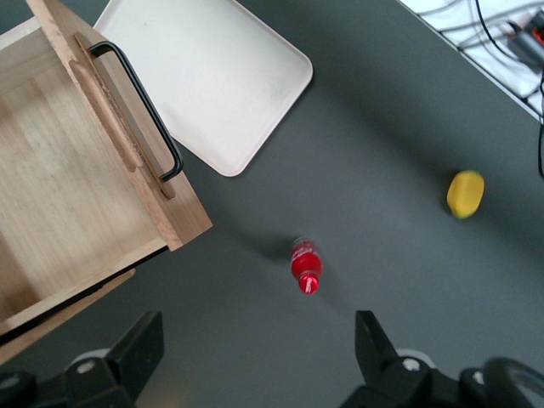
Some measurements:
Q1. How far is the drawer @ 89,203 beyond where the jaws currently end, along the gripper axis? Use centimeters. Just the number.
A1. 28.5

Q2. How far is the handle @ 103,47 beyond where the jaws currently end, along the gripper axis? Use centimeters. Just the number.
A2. 22.3

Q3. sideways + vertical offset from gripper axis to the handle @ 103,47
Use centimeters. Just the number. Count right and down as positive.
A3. -17.9, -19.7

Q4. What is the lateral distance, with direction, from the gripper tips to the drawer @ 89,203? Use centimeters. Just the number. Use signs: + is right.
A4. -24.2

